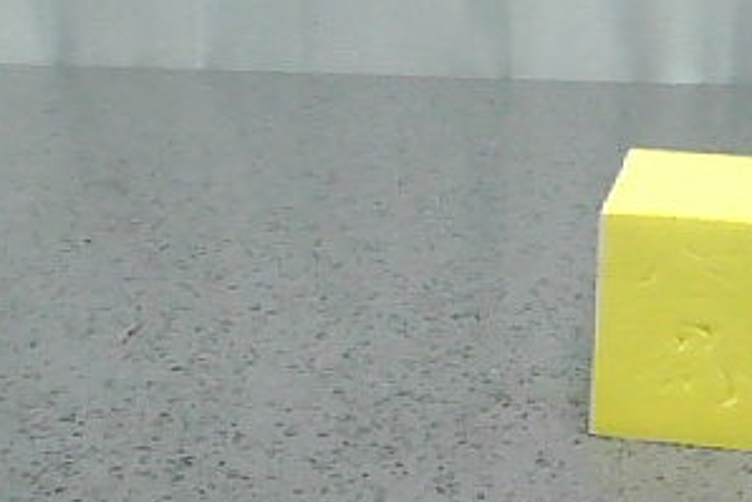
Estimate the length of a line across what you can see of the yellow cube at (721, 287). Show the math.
Real span ≈ 8.0 cm
Edge pixels: (711, 444), (731, 157)
Span in pixels = √((731 − 711)² + (444 − 157)²) = 288 px
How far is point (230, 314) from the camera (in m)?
0.40
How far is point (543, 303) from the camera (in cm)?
41.0
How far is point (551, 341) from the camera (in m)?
0.38
